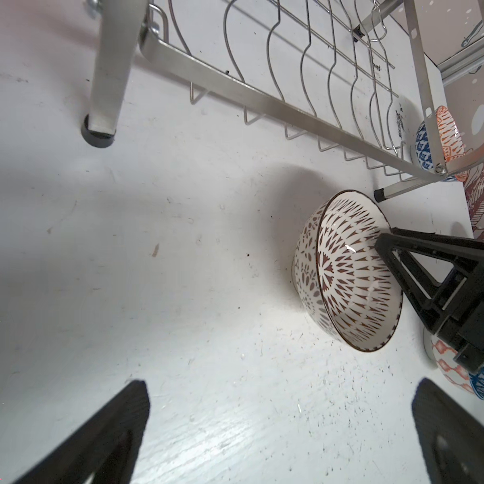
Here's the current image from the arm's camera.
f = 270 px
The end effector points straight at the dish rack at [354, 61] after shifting 0.107 metres to the right and 0.120 metres up.
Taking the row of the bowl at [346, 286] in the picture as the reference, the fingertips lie below it.
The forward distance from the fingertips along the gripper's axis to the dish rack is 0.365 metres.
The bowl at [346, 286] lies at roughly 0.257 metres from the camera.
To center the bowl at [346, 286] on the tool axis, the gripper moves 0.066 metres to the right and 0.067 metres down.
